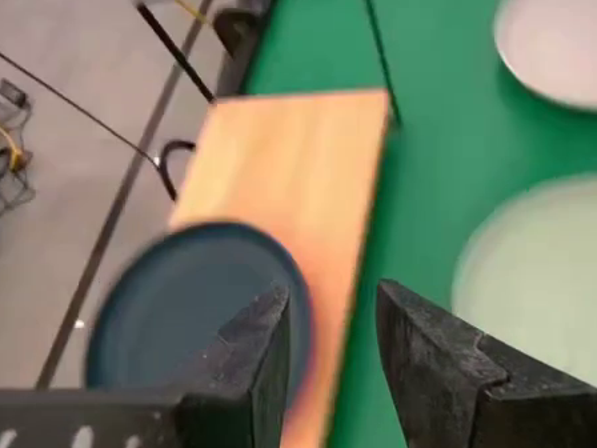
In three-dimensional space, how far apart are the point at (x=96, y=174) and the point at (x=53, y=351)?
0.77 m
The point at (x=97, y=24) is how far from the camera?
2.46 m
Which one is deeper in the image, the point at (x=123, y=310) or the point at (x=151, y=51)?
the point at (x=151, y=51)
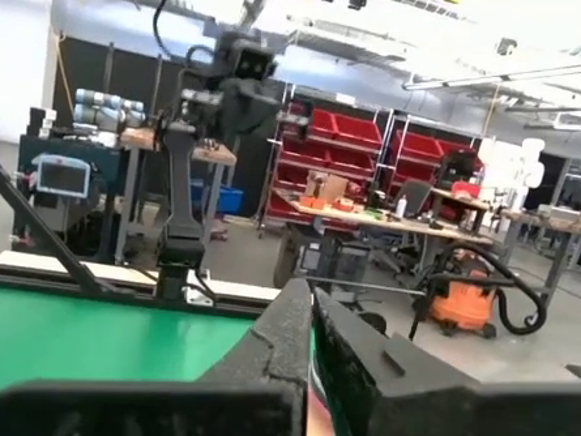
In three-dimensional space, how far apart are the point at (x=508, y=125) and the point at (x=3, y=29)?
5.62 m
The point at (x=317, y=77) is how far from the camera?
4.94 m
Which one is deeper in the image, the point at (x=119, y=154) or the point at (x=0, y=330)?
the point at (x=119, y=154)
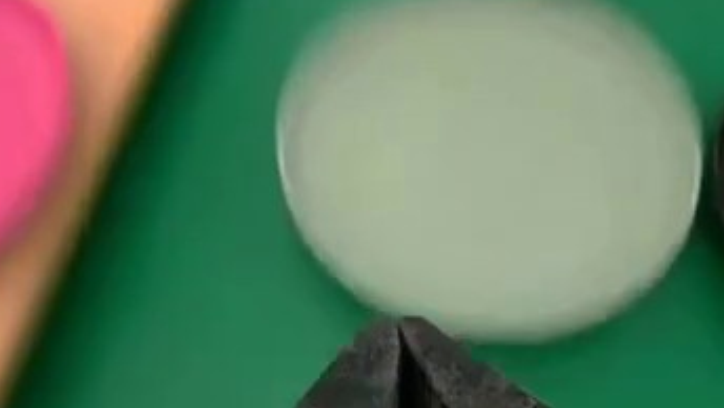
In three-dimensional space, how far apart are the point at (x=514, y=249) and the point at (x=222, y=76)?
0.19 m
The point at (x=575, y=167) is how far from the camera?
0.34 m
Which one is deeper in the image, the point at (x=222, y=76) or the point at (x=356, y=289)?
the point at (x=222, y=76)
